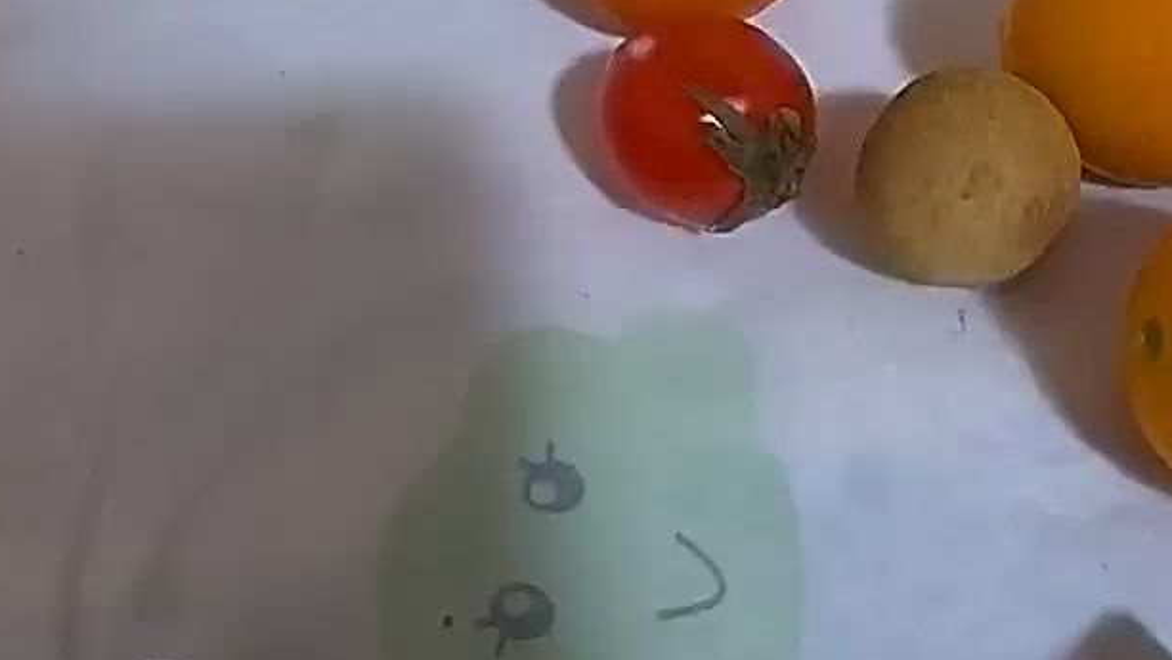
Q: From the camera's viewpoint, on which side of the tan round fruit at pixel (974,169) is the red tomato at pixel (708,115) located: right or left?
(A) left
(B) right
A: A
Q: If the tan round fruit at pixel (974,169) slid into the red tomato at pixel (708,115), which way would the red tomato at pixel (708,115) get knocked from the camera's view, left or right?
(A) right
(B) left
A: B
